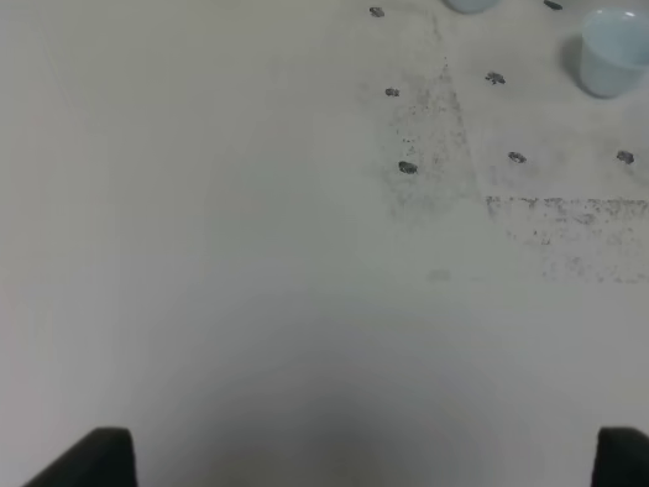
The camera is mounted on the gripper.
(1) What is the true 3D distance from point 509,69 to point 186,265, in cm?
Solution: 26.3 centimetres
(2) Depth reading at point 171,287, in cm?
Solution: 38.8 centimetres
(3) Compute the depth of point 595,146 in camera coordinates. Measure in cm.
Solution: 47.7 centimetres
(4) For my depth test, please say which of point 186,265 and point 514,63 is the farther object.
Solution: point 514,63
